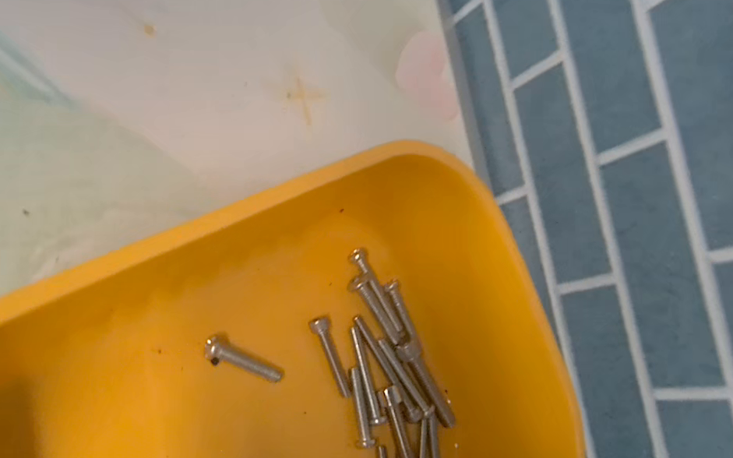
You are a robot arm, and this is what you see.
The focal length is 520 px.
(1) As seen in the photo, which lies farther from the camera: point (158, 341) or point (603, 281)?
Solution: Seen from the camera, of point (158, 341) and point (603, 281) the further one is point (603, 281).
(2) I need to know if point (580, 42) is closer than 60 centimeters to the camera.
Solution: Yes.
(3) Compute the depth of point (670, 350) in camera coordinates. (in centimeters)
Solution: The camera is separated from point (670, 350) by 30.8 centimeters.
